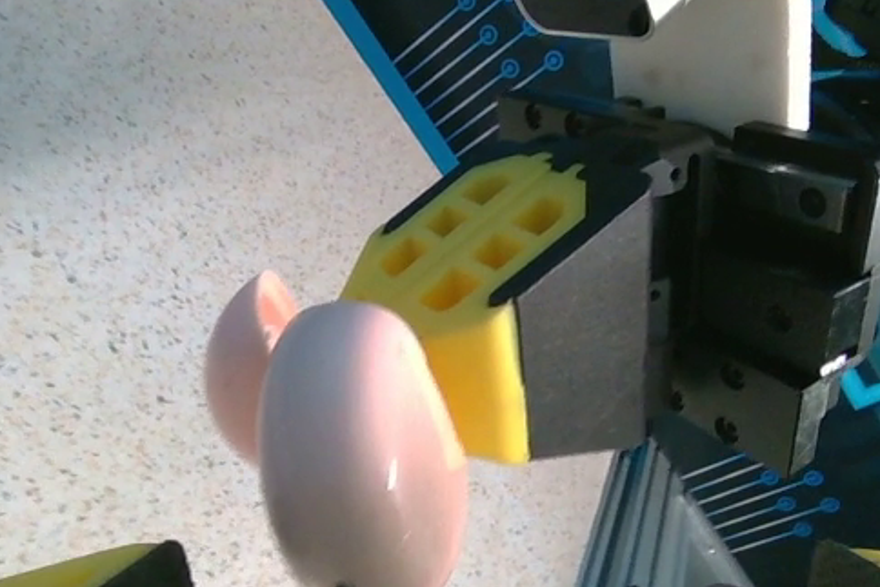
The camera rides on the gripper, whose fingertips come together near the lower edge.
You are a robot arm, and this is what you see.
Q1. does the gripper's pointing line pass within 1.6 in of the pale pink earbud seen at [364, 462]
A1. yes

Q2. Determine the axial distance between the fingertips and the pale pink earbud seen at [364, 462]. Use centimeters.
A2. The axial distance from the jaws to the pale pink earbud seen at [364, 462] is 0.5 cm.

